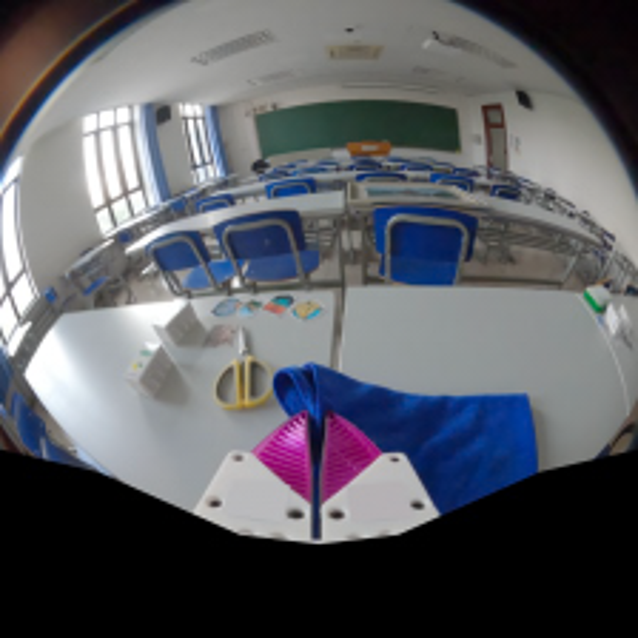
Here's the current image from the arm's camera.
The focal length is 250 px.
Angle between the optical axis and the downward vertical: 51 degrees
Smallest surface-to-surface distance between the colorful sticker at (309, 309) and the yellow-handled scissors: 9.5 cm
